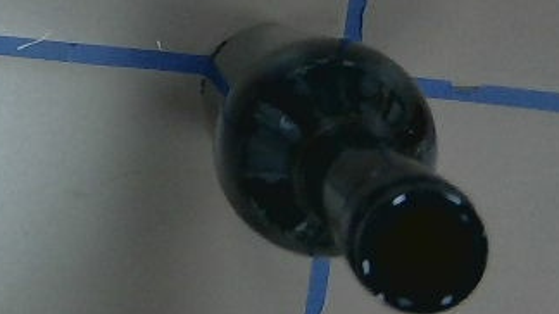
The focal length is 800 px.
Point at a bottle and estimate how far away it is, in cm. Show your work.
Pixel: (320, 121)
Endpoints: (300, 253), (400, 67)
Size in pixels = sqrt((400 - 300)**2 + (253 - 67)**2) = 211 px
Physical size ~ 6.9 cm
Depth = focal length * physical size / size in pixels = 800 * 6.9 / 211 = 26.2 cm
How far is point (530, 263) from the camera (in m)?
0.426
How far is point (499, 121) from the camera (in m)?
0.417
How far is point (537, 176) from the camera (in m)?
0.421
